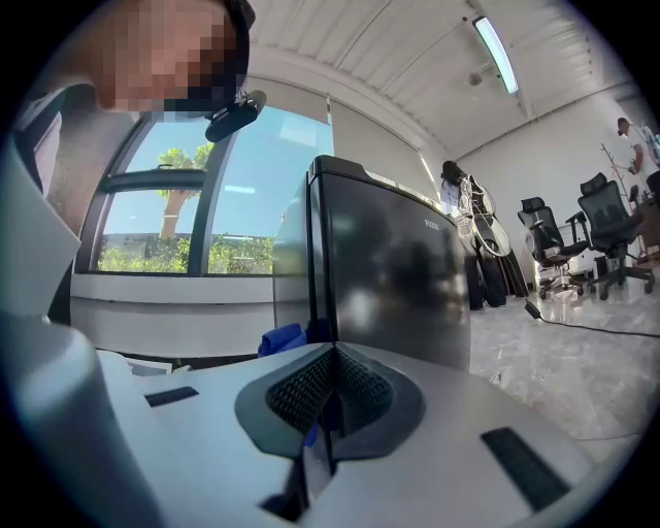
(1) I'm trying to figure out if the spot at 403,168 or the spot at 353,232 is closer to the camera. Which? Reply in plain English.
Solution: Of the spot at 353,232 and the spot at 403,168, the one nearer the lens is the spot at 353,232.
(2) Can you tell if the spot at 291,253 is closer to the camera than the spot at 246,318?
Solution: Yes.
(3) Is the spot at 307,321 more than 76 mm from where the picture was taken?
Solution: Yes.
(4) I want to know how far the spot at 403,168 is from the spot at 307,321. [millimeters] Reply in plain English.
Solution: As the crow flies, the spot at 403,168 to the spot at 307,321 is 2341 mm.
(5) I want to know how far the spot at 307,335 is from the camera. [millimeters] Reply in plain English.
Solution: The spot at 307,335 appears at a camera distance of 162 mm.
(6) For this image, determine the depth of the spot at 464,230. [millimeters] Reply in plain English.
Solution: From where the picture was taken, the spot at 464,230 is about 1267 mm away.
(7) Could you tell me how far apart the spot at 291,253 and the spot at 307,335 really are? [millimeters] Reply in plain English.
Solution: From the spot at 291,253 to the spot at 307,335 it is 116 mm.
